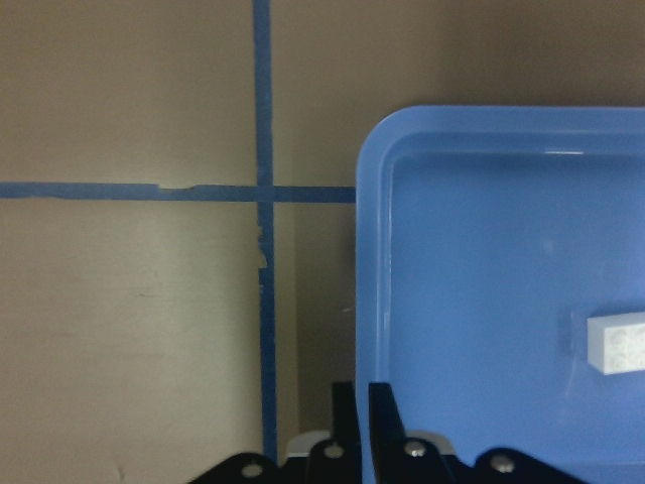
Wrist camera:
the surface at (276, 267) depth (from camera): 29.0 cm
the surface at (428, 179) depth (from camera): 27.6 cm
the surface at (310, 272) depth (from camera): 29.1 cm
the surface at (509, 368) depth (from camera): 30.4 cm
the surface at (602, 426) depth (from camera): 31.2 cm
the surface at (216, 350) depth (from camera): 30.0 cm
